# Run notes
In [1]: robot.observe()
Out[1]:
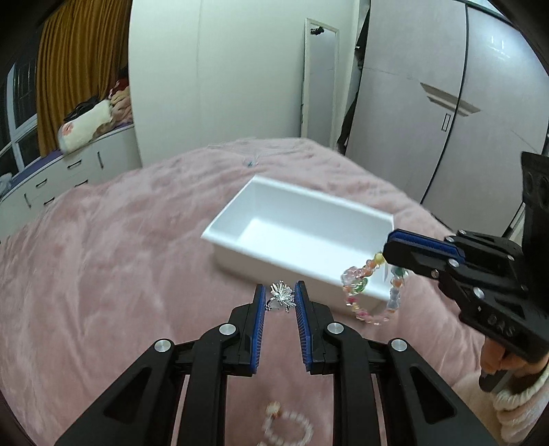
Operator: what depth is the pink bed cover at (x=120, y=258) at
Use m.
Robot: 0.335
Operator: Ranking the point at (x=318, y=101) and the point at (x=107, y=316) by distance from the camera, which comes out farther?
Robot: point at (x=318, y=101)
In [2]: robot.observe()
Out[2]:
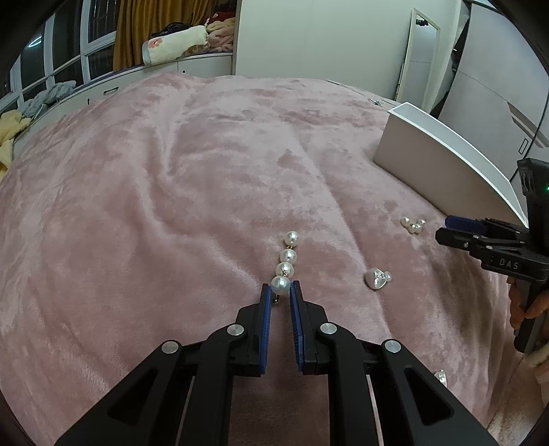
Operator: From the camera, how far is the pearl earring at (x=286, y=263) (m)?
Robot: 0.137
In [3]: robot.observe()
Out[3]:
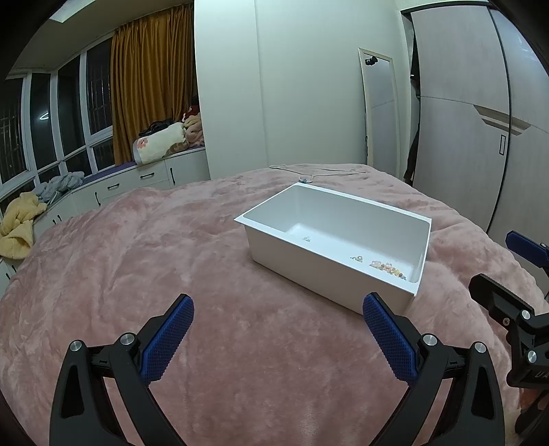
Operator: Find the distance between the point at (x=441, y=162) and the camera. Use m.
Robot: 1.264
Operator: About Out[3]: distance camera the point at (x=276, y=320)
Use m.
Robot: 0.280
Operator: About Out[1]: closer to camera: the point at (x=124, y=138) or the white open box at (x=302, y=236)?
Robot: white open box at (x=302, y=236)
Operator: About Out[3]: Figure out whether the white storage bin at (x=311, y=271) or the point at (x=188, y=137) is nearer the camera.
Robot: white storage bin at (x=311, y=271)
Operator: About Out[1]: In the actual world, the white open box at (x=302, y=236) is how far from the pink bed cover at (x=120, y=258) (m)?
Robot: 0.386
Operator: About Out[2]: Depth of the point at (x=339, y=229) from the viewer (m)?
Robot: 0.191
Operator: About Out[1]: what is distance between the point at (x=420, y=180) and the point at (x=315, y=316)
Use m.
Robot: 1.780
